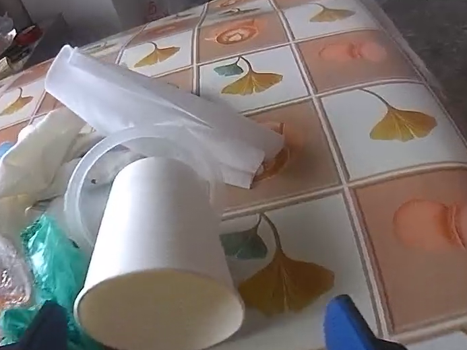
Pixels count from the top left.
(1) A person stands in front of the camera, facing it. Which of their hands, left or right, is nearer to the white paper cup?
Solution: right
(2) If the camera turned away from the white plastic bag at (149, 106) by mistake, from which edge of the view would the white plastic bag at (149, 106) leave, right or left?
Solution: left
